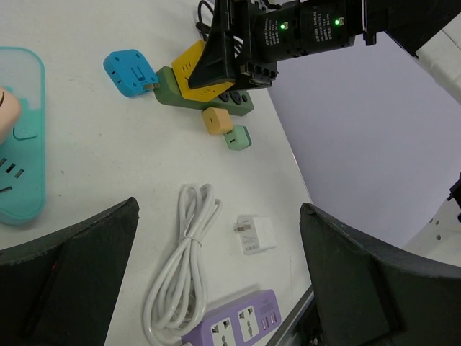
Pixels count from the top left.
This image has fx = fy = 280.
Does the white charger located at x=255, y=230 have to shift right to be in line with the gripper, which stays put? Format: JSON
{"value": false}
In the frame, which way do you look from the purple power strip to find the yellow cube located at x=217, y=118: down or up? Format: JSON
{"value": "up"}
The yellow cube located at x=217, y=118 is where the blue plug has to end up. Which way does it move, left or right? Format: JSON
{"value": "right"}
In the frame, are the gripper jaws left or right of the purple power strip? Format: JSON
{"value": "left"}
Vertically in the image, from the white charger to the yellow cube located at x=217, y=118: up or down? Format: JSON
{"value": "up"}
Measured from the blue plug, is the white charger up or down in the camera frame? Format: JSON
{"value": "down"}
